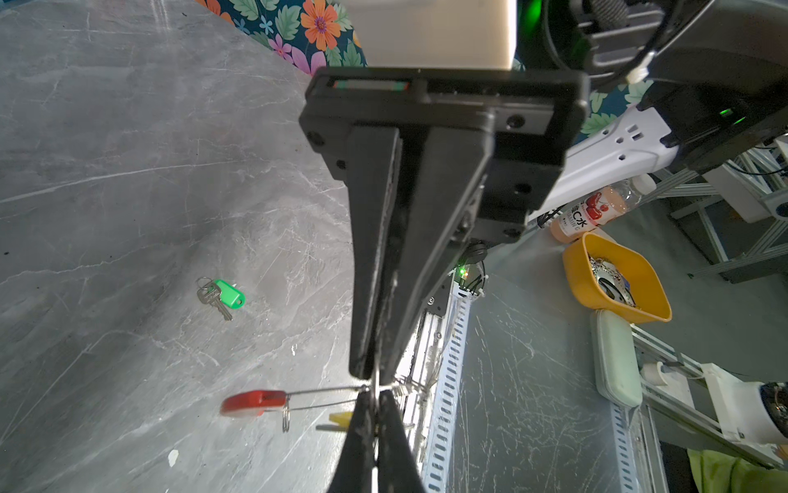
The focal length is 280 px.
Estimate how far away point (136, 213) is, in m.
0.36
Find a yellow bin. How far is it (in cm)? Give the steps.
Pixel: (652, 310)
Edges: (562, 258), (669, 305)
Apparent size = sqrt((669 - 562)**2 + (305 - 258)**2) = 117 px
Actual size ~ 26.6 cm
Depth = focal length * actual size / apparent size = 280 * 26.6 / 117 = 63.7 cm
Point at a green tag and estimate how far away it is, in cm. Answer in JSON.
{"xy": [234, 298], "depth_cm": 35.9}
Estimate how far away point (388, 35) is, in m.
0.09
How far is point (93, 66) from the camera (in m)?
0.42
